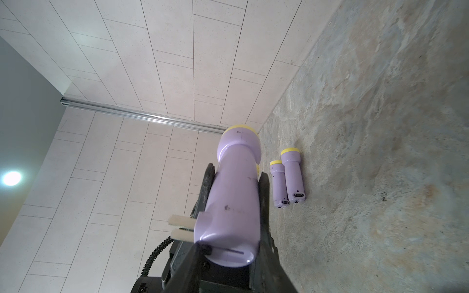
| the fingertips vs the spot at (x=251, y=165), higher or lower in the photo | lower |
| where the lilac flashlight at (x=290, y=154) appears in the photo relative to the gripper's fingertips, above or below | above |
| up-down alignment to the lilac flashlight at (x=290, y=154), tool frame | down: 94 mm |
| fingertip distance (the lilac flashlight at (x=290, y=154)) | 360 mm |
